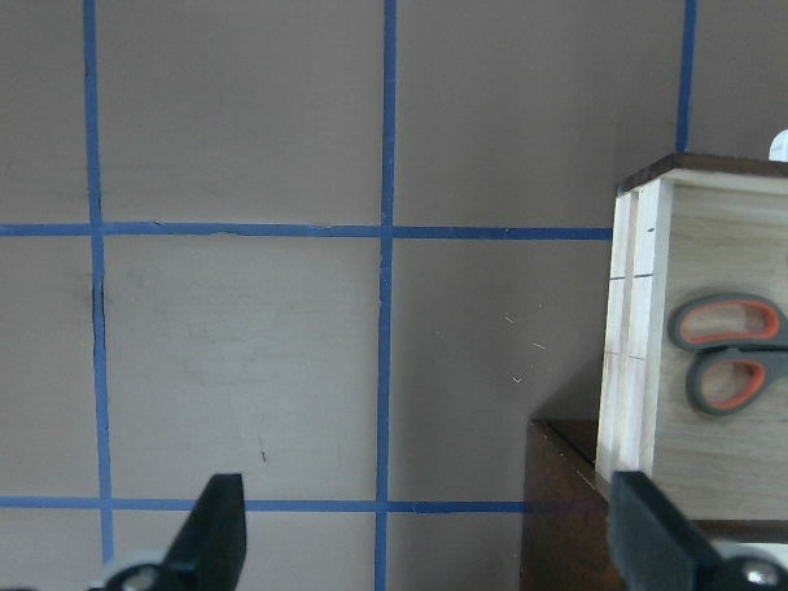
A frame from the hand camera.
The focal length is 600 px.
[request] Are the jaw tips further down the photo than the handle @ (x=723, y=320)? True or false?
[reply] True.
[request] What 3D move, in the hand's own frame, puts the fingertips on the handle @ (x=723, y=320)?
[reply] 216 mm right; 27 mm up; 238 mm forward.
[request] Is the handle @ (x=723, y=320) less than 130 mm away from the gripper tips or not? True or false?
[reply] False.
